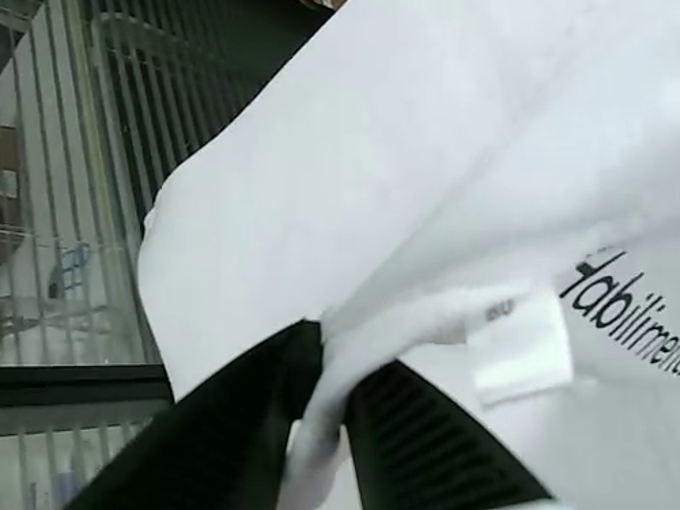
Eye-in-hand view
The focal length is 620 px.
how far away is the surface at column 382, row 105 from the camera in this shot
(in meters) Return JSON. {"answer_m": 0.435}
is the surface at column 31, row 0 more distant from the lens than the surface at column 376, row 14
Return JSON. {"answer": true}
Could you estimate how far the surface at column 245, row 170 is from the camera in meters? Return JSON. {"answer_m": 0.508}
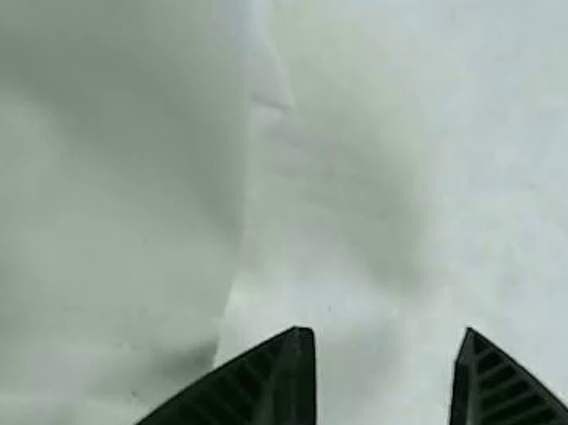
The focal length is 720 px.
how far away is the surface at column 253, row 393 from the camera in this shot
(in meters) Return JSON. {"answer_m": 0.114}
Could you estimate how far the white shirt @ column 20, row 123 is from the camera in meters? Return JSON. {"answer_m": 0.134}
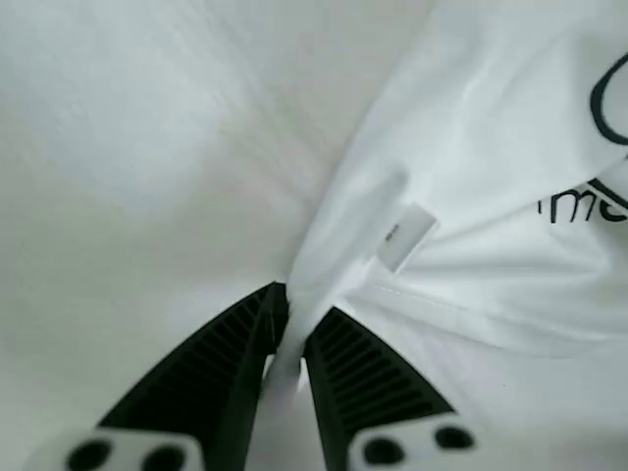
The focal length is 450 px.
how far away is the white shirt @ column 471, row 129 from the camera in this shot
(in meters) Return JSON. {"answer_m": 0.151}
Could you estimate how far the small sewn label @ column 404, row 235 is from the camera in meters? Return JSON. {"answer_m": 0.153}
